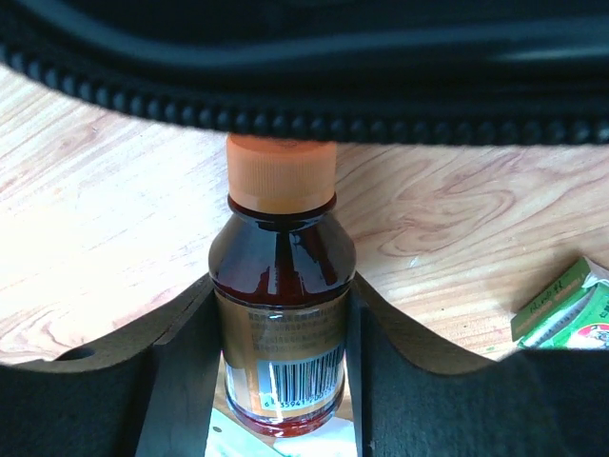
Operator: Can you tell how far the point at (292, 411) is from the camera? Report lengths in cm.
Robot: 12.5 centimetres
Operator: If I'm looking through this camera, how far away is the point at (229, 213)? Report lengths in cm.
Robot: 14.7 centimetres
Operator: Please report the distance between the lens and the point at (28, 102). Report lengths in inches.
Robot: 5.3 inches
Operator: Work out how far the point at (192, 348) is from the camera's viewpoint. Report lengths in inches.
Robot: 4.0 inches
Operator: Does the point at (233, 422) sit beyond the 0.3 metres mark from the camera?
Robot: no
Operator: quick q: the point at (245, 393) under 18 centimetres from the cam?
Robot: yes
